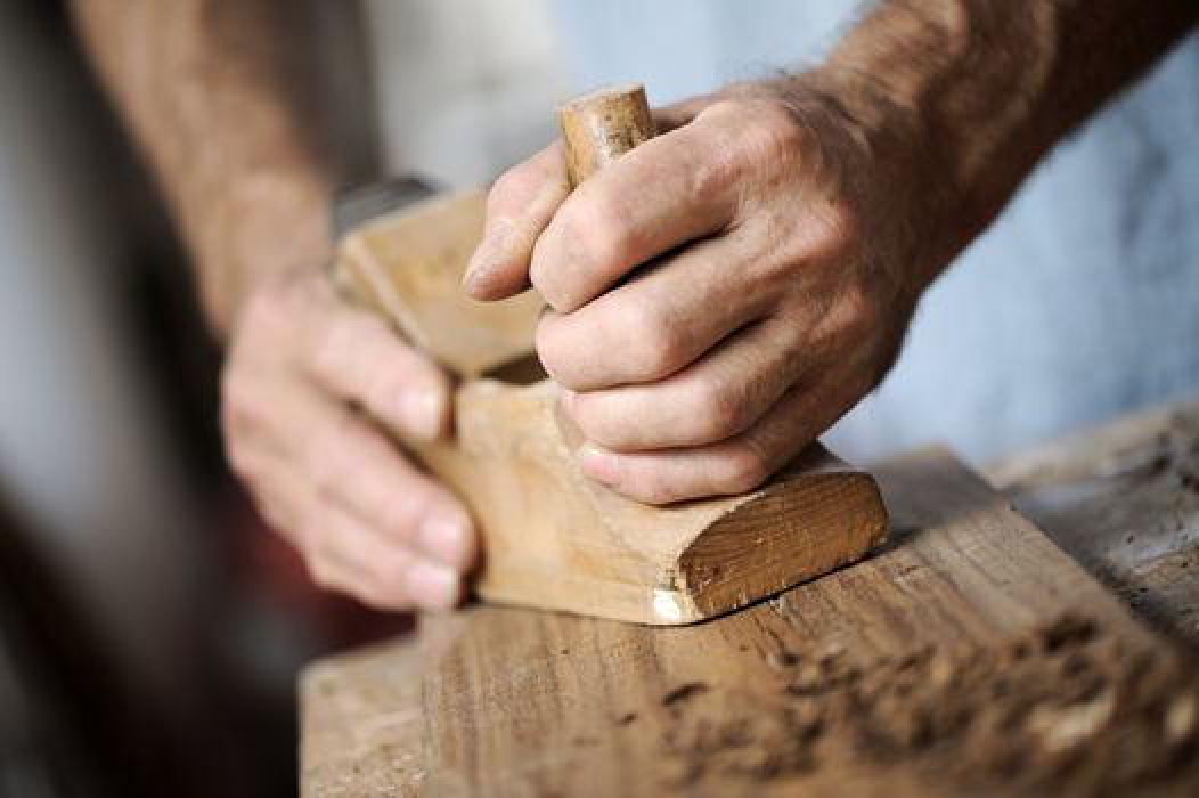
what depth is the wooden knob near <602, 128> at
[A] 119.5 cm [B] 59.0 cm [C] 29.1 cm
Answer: B
